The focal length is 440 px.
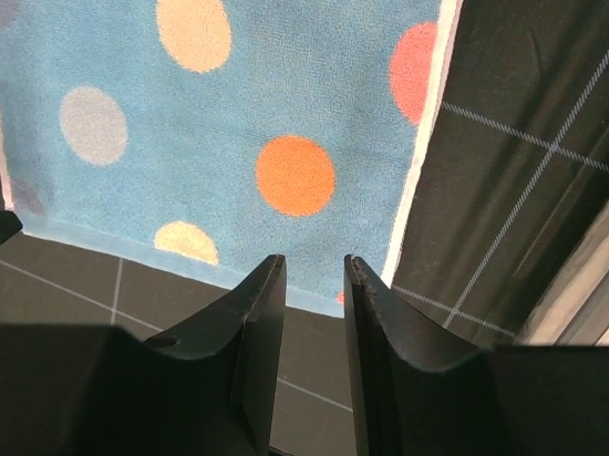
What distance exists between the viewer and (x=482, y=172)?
0.221m

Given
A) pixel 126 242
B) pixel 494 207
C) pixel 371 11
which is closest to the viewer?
pixel 371 11

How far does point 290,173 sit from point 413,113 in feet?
0.236

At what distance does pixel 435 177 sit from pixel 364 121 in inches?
1.91

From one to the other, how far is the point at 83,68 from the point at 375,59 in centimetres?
16.3

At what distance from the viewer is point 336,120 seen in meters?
0.225

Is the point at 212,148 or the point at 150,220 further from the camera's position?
the point at 150,220

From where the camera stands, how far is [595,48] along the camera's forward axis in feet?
0.612

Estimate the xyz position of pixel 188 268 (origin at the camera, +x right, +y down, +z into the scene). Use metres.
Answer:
(-0.074, 0.026, 0.281)

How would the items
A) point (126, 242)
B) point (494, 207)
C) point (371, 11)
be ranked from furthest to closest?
point (126, 242), point (494, 207), point (371, 11)

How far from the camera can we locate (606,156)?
0.670 feet

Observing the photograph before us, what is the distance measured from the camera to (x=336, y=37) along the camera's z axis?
0.210m

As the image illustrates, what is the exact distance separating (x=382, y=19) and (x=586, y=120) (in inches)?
4.29

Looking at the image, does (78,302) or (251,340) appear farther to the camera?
(78,302)

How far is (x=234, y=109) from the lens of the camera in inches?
9.11

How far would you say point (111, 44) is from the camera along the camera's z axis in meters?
0.235

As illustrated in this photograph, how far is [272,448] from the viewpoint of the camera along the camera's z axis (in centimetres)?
34.8

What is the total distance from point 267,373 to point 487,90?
17.3 centimetres

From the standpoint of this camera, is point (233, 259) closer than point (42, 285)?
Yes

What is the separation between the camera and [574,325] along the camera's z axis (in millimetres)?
208

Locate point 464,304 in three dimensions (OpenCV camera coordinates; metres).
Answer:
(0.095, 0.046, 0.256)

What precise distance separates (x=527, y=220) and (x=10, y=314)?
38.3cm

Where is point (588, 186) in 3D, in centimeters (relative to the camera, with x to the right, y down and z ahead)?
(14.4, -2.1, 21.2)
